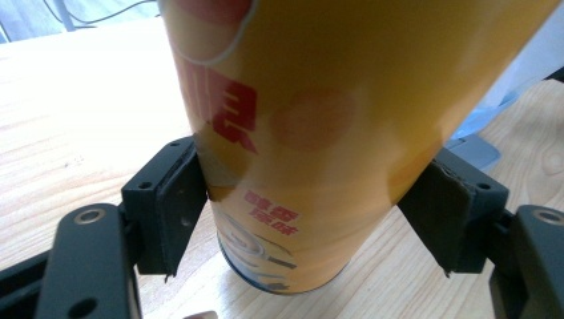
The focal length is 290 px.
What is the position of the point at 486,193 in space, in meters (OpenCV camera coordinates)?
(0.051, 0.008, 0.071)

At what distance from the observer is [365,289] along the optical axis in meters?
0.177

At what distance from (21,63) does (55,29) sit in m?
1.700

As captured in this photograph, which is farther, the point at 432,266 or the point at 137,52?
the point at 137,52

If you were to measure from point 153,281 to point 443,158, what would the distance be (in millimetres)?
165

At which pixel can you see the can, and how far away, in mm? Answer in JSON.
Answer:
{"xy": [306, 133], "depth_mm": 51}

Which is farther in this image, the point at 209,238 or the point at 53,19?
the point at 53,19

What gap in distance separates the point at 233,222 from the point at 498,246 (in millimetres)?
70

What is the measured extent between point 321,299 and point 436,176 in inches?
4.66

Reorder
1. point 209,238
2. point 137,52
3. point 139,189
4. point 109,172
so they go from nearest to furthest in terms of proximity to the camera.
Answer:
point 139,189 < point 209,238 < point 109,172 < point 137,52

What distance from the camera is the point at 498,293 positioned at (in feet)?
0.225

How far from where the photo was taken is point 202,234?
19.2cm

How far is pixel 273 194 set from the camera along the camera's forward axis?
0.066 metres

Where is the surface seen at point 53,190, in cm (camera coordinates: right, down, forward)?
(-16.2, 2.2, 20.4)

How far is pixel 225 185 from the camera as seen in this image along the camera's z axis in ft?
0.241

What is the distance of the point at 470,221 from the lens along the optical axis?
0.243ft

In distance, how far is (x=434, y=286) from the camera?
182 millimetres

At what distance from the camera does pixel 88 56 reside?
332 millimetres
